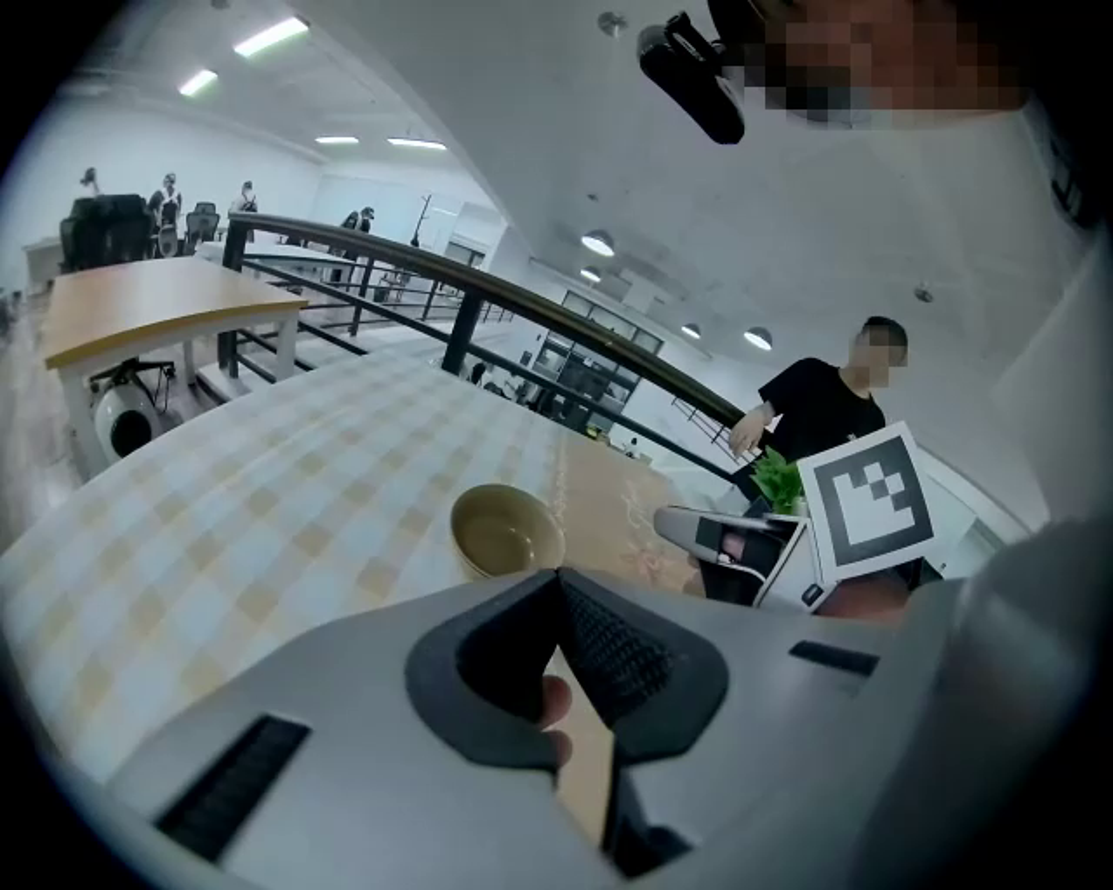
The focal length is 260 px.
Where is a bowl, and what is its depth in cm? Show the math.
Position in the image: (506, 531)
Edge pixels: (453, 536), (553, 520)
Size in pixels = sqrt((553 - 453)^2 + (536 - 520)^2) = 101 px
Physical size: about 11.1 cm
Depth = focal length * physical size / size in pixels = 260 * 11.1 / 101 = 28.6 cm
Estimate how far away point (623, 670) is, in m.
0.06
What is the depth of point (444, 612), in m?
0.07
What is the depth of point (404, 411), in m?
0.45
